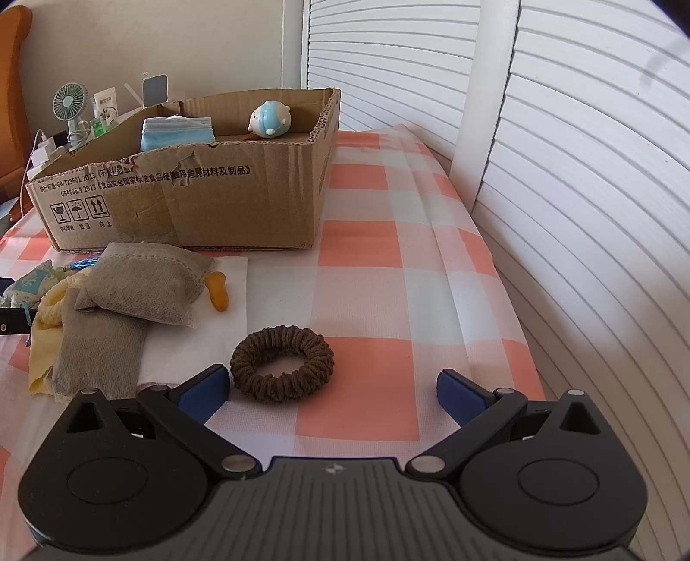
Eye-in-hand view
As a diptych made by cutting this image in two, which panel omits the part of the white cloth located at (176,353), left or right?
Right.
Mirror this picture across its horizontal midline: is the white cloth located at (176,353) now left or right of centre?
Left.
